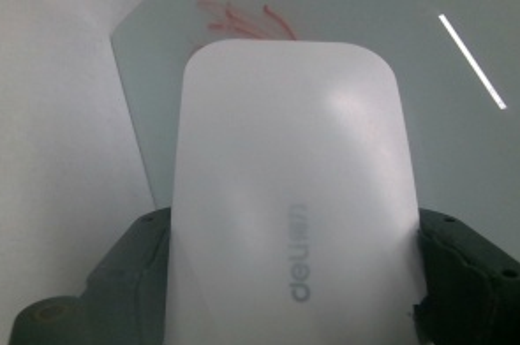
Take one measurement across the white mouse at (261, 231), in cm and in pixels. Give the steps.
True size ≈ 5.2 cm
Opposite edges: (171, 231), (415, 231)
Size in the image = 415 - 171 = 244 px
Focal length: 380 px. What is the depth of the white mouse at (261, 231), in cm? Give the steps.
Depth = focal length × true size / size in the image = 380 × 5.2 / 244 = 8.1 cm
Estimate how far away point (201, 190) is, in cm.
8.1
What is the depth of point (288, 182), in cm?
8.1
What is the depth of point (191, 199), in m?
0.08
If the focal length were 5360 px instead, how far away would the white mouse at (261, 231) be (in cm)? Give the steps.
Depth = focal length × true size / size in the image = 5360 × 5.2 / 244 = 114.2 cm
